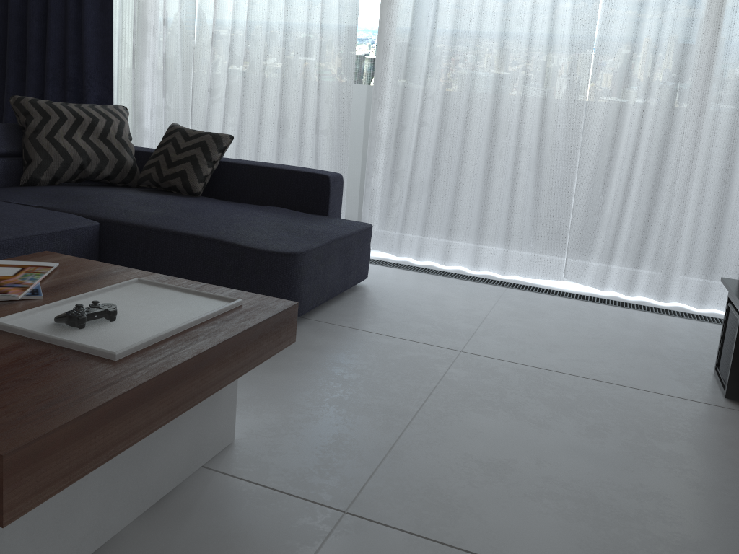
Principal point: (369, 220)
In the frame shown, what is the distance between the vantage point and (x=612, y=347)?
8.09 ft

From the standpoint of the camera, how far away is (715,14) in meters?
2.96

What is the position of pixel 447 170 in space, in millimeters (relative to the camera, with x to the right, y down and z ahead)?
(428, -274, 3518)

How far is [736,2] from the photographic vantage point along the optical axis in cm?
296

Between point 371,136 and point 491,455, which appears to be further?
point 371,136

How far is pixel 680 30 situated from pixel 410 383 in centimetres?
222

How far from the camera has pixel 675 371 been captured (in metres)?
2.27

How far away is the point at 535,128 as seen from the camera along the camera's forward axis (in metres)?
3.32

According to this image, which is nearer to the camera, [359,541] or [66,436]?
[66,436]

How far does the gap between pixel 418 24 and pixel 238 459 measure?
8.56 feet

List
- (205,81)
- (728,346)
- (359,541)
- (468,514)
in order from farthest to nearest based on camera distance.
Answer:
(205,81), (728,346), (468,514), (359,541)

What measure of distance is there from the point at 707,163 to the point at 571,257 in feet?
2.57

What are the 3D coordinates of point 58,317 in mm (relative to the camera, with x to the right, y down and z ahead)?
(-600, 187, 1231)

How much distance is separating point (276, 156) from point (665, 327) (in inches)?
91.9

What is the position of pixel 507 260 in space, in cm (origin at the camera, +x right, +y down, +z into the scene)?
(74, 21, 343)

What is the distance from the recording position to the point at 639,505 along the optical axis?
1.41 meters

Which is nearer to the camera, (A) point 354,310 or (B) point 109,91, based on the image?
(A) point 354,310

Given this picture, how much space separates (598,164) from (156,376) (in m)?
2.71

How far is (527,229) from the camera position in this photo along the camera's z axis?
3387mm

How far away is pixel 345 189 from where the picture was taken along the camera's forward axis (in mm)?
3788

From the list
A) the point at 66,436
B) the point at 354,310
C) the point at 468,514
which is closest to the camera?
the point at 66,436

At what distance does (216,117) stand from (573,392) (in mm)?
2870

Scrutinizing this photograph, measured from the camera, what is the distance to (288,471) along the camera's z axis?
142 centimetres
